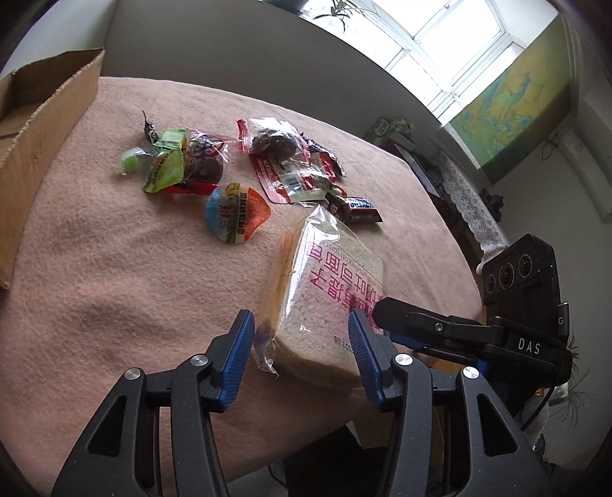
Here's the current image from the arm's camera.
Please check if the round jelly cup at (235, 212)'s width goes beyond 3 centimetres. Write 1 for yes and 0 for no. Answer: 1
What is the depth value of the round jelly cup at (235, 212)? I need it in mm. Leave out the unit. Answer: 153
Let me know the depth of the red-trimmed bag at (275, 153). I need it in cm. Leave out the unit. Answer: 23.0
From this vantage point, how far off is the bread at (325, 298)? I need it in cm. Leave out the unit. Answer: 12.6
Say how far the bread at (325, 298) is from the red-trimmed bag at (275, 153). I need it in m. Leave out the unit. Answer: 0.171
